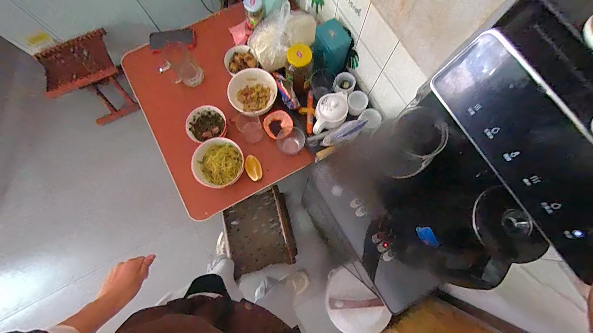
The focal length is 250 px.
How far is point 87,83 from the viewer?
3.647ft

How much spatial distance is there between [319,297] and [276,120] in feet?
2.720

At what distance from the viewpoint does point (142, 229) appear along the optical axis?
4.775 feet

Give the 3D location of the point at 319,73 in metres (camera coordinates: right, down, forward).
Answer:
(0.072, -0.289, 0.777)

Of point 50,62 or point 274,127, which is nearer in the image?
point 274,127

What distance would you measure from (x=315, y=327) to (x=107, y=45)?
62.28 inches

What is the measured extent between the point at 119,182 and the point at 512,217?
64.95 inches

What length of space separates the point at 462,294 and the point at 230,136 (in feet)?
2.655

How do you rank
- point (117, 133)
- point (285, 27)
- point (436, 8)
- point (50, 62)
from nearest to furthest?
point (436, 8), point (285, 27), point (50, 62), point (117, 133)

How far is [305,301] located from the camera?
1.123 metres

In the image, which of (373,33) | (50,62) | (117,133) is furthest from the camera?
(117,133)

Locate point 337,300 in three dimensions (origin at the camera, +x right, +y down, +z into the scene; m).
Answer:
(0.149, 0.486, 0.904)

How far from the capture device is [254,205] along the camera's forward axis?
0.946m

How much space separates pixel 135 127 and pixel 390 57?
135.9cm

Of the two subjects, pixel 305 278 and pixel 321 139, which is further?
pixel 305 278

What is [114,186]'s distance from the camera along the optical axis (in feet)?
4.558

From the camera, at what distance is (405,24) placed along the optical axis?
0.528m

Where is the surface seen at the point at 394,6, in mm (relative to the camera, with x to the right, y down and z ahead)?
(206, -336, 526)

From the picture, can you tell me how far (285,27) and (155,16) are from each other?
95.2 cm

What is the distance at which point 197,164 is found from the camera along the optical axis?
28.88 inches

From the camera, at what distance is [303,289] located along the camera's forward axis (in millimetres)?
1134

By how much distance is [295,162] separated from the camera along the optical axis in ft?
2.670
